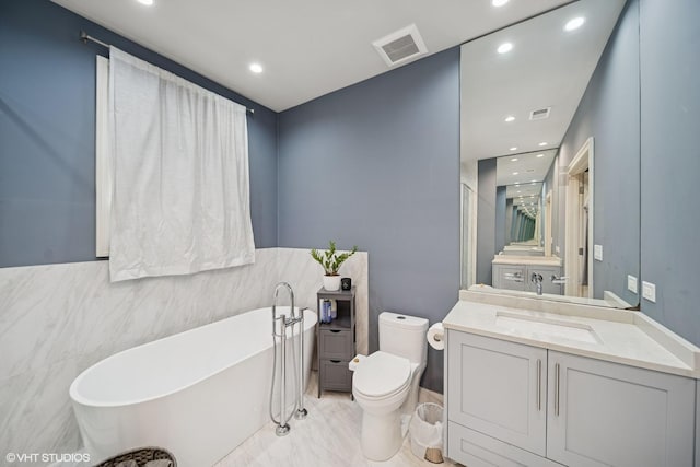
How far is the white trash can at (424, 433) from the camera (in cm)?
158.7
